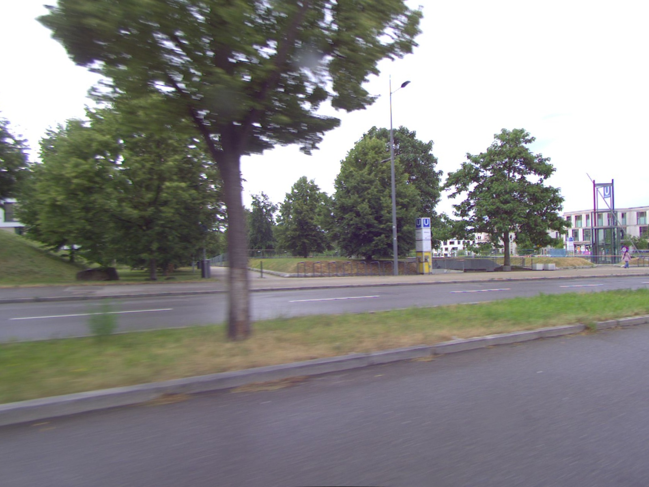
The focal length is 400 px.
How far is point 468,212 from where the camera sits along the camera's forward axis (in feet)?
111

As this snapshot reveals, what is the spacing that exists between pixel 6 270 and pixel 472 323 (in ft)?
63.7

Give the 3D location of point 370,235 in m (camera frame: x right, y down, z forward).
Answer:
(3.57, -0.55, 30.30)

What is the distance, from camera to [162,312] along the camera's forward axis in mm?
8892

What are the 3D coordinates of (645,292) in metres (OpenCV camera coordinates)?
(9.25, 1.36, 11.05)

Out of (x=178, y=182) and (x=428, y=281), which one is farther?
(x=428, y=281)

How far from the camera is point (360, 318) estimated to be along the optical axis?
7.17 metres

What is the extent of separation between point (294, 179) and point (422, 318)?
37882mm

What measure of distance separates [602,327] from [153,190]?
1701 centimetres

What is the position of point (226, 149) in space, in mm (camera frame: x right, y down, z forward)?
(-1294, -1196, 5374)

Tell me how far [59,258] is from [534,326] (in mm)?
27963

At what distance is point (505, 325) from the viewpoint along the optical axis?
6557 mm

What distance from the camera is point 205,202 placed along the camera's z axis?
16.4m

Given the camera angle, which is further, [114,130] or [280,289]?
[280,289]

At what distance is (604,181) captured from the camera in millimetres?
57198

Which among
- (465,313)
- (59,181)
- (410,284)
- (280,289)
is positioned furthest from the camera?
(59,181)

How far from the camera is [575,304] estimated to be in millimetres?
8492

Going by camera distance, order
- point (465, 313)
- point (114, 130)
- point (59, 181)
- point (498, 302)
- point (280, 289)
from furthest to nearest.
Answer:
1. point (59, 181)
2. point (280, 289)
3. point (498, 302)
4. point (465, 313)
5. point (114, 130)

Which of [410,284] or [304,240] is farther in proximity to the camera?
[304,240]

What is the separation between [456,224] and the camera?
103ft

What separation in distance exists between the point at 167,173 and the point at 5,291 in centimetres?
627

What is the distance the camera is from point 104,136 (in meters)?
15.0

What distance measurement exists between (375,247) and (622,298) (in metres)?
17.5
